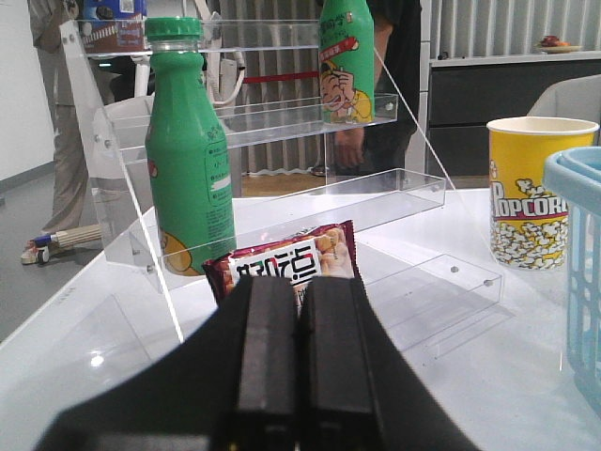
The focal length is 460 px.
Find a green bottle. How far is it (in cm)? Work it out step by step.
Location: (186, 146)
Opposite edges: (147, 150), (224, 139)
Apparent size = √((224 − 147)² + (150 − 139)²) = 78 px
True size ≈ 6.1 cm
Depth = focal length × true size / apparent size = 460 × 6.1 / 78 = 36.0 cm
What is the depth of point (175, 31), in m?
0.34
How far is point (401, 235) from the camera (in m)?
0.72
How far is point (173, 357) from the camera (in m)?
0.08
